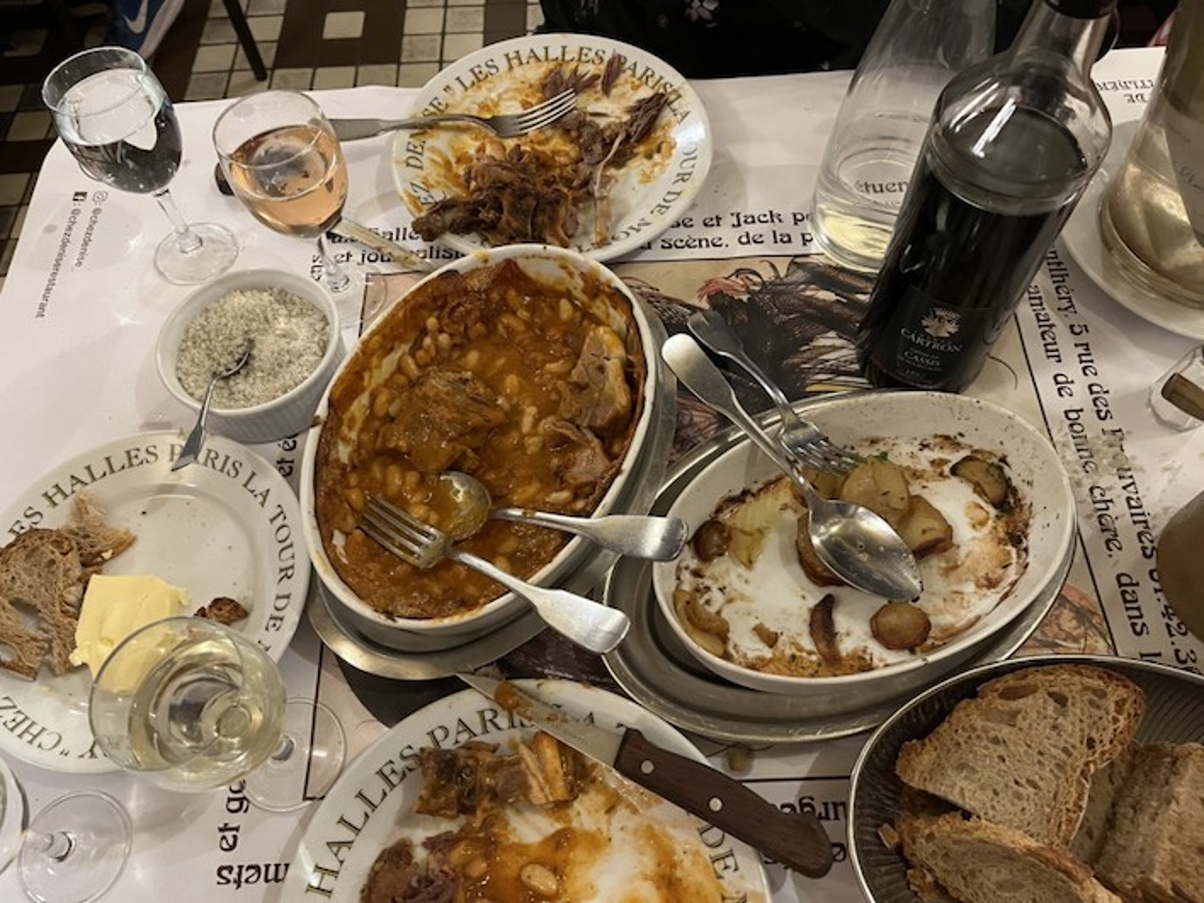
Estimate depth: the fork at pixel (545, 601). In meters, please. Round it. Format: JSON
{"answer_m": 0.76}

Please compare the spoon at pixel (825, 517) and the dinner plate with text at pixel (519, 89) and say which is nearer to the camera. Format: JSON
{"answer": "spoon"}

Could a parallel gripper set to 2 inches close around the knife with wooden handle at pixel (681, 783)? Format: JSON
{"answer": true}

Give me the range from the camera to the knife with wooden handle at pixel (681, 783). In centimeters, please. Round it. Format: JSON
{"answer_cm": 72}

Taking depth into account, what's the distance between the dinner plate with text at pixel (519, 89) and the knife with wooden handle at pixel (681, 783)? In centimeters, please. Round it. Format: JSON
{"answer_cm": 61}

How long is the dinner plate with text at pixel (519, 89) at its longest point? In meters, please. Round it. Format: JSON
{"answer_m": 0.24}

